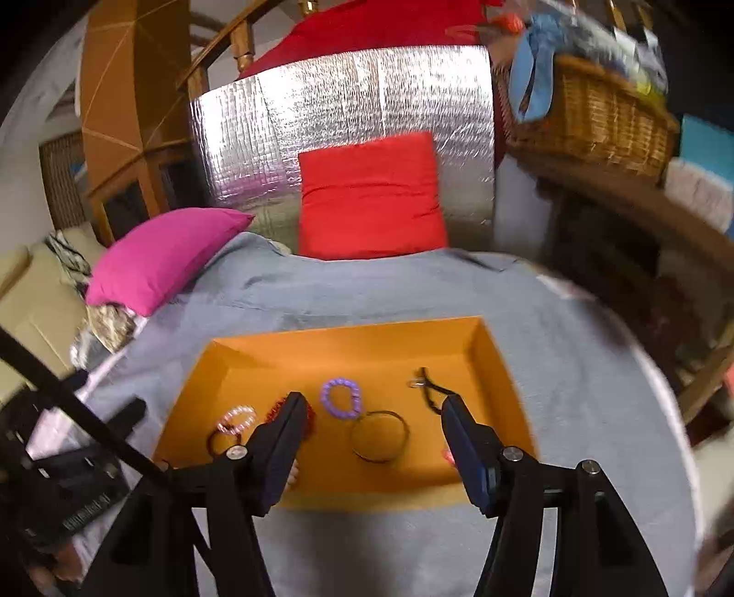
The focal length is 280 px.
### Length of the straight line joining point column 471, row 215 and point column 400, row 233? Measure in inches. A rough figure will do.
around 13 in

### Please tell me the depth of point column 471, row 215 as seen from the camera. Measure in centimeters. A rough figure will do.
around 84 cm

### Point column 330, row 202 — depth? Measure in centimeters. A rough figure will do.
around 72 cm

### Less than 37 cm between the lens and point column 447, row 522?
yes

